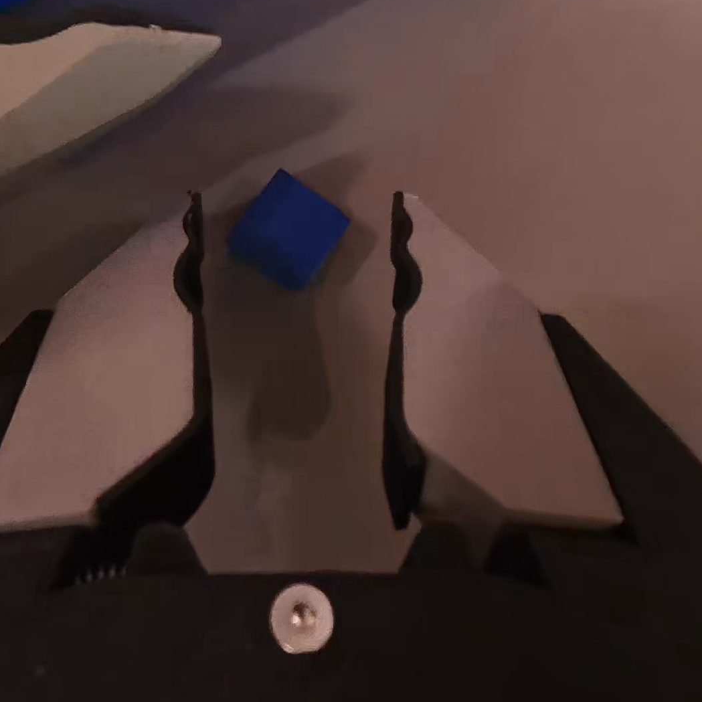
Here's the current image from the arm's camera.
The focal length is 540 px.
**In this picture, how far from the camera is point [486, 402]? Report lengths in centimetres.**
8.1 cm

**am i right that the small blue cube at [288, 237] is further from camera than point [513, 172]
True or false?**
false

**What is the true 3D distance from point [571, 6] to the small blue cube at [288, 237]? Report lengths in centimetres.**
13.9 cm

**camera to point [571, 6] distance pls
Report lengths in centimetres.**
18.1 cm

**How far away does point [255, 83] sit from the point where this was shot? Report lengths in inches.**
6.4 in

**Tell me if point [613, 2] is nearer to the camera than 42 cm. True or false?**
true

